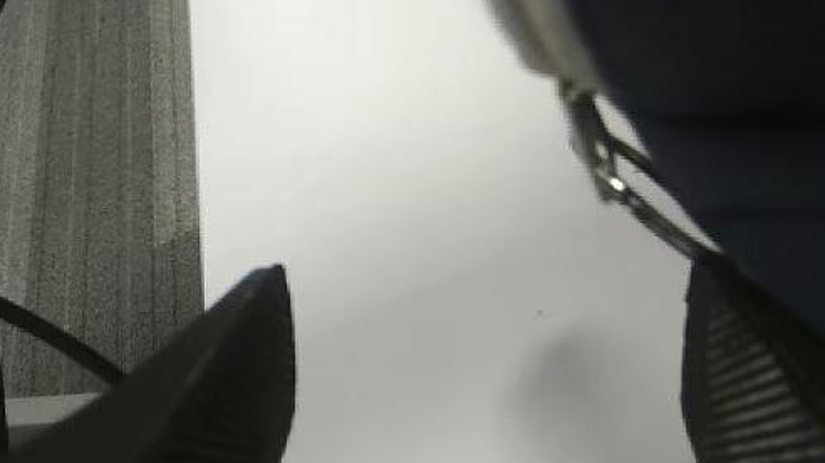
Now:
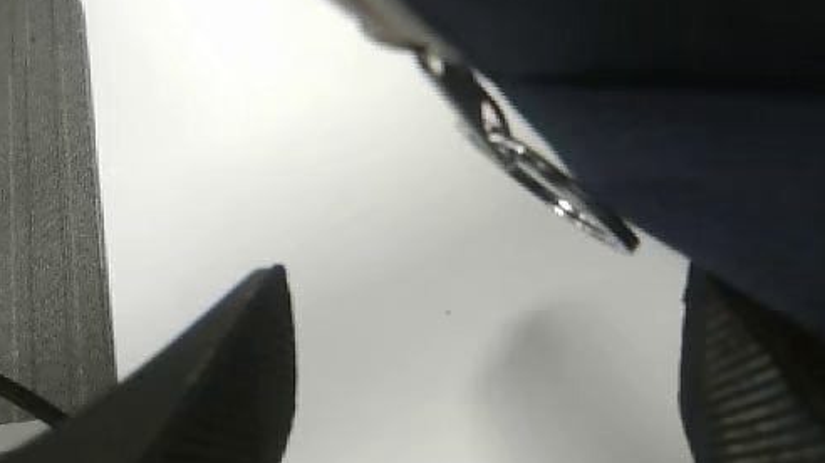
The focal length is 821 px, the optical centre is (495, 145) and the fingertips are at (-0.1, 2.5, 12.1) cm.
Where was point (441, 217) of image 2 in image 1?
[515, 221]
